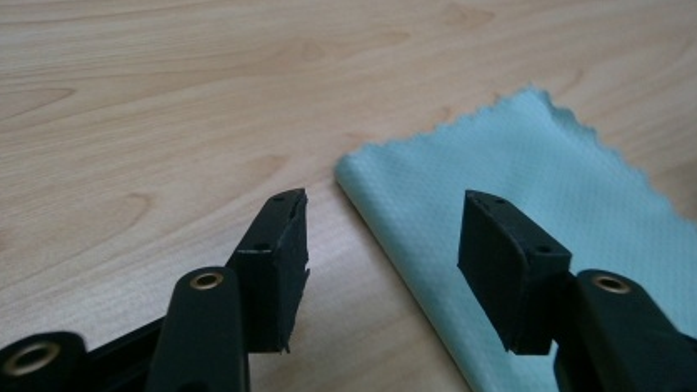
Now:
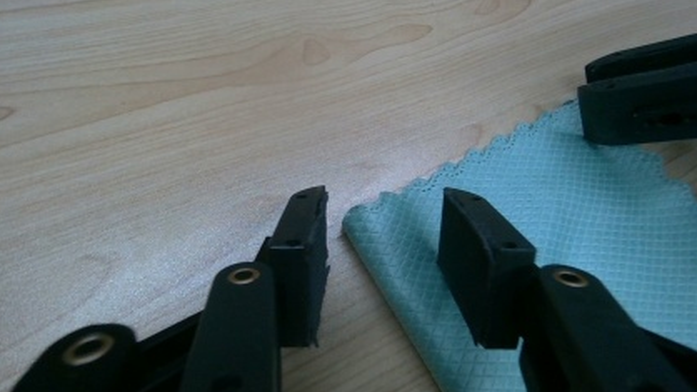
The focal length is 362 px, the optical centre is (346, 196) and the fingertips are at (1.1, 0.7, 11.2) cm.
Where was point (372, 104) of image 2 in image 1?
[360, 90]
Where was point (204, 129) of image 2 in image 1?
[223, 106]
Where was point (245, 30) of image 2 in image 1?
[256, 35]
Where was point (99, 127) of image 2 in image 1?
[139, 104]
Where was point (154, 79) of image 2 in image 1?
[182, 69]
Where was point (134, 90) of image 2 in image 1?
[166, 78]
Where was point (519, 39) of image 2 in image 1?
[483, 43]
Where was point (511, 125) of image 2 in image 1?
[473, 108]
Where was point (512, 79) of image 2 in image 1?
[476, 73]
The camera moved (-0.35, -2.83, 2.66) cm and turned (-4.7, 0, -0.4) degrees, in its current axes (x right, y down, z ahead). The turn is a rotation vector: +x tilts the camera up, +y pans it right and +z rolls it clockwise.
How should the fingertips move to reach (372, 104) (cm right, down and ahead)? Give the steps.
Same point in image 1: (360, 90)
Lens distortion: small
With the camera's turn undone = (360, 90) rotated by (4.7, 0, 0.4) degrees = (361, 57)
Parallax in y = 57 - 104 = -47 px
Pixels from centre = 57 - 196 = -139 px
Depth = (focal length × move down - pixels from centre × move ahead) / parallax = (362 × (-2.83) - (-139) × 2.66) / (-47) = (-1024.46 - (-369.74)) / (-47) = -654.72 / (-47) = 13.9 cm
Right of the camera = (x - centre x) × depth / focal length = (372 - 346) × 13.9 / 362 = 1.0 cm
Down from the camera = (y - centre y) × depth / focal length = (104 - 196) × 13.9 / 362 = -3.5 cm
Offset = (right, down, depth) - fingertips = (1.0, -3.5, 13.9) - (1.1, 0.7, 11.2) = (-0.1, -4.2, 2.7) cm
Between the fingers? no
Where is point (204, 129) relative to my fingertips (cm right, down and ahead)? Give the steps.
Same point in image 1: (223, 106)
Lens distortion: small
With the camera's turn undone = (223, 106) rotated by (4.7, 0, 0.4) degrees = (221, 73)
Parallax in y = 73 - 129 = -56 px
Pixels from centre = 73 - 196 = -123 px
Depth = (focal length × move down - pixels from centre × move ahead) / parallax = (362 × (-2.83) - (-123) × 2.66) / (-56) = (-1024.46 - (-327.18)) / (-56) = -697.28 / (-56) = 12.5 cm
Right of the camera = (x - centre x) × depth / focal length = (204 - 346) × 12.5 / 362 = -4.9 cm
Down from the camera = (y - centre y) × depth / focal length = (129 - 196) × 12.5 / 362 = -2.3 cm
Offset = (right, down, depth) - fingertips = (-4.9, -2.3, 12.5) - (1.1, 0.7, 11.2) = (-6.0, -3.0, 1.3) cm
Between the fingers? no
